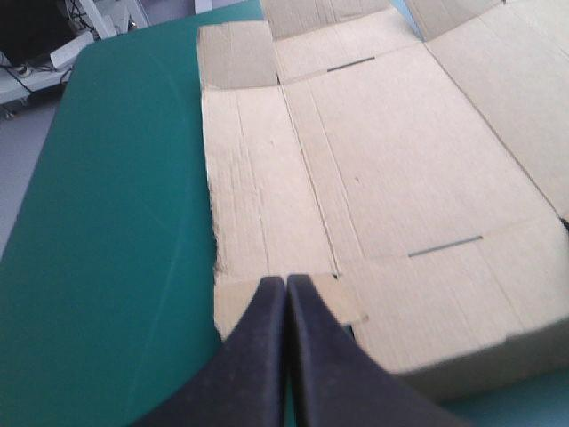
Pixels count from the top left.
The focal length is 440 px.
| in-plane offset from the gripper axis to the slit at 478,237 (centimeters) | 15.6 right, 8.7 down |
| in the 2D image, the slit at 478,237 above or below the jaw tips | above |
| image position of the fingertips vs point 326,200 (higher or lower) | lower |
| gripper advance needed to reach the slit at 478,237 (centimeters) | 21.2 |
